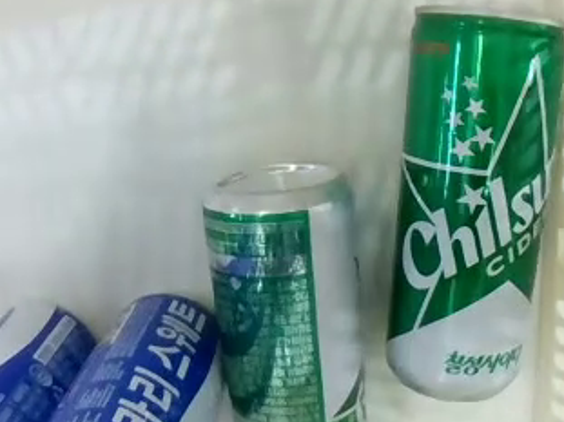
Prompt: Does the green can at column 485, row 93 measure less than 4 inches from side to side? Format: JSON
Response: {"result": true}

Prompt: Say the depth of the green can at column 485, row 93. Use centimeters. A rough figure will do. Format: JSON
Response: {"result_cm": 19}

